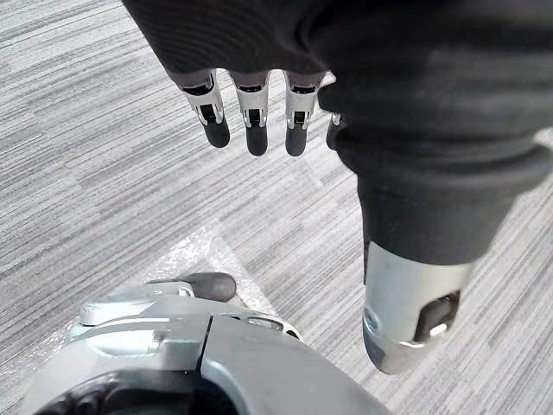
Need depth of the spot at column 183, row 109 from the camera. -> about 618 mm
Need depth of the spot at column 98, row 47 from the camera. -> about 601 mm
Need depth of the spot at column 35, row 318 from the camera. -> about 473 mm
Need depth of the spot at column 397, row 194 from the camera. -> about 59 mm
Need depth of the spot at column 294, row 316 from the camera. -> about 583 mm
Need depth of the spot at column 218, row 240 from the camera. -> about 574 mm
